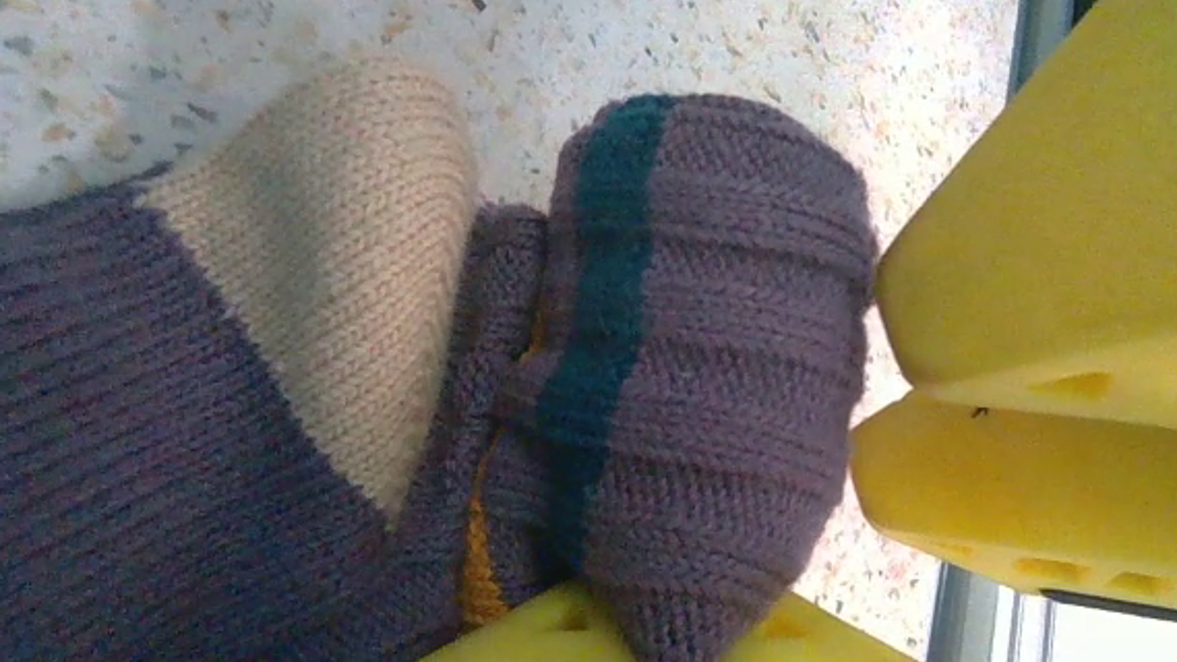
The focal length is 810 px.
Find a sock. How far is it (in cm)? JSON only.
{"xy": [673, 410], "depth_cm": 7.5}
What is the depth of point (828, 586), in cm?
16.6
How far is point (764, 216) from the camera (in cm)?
7.8
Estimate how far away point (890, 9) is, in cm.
21.7
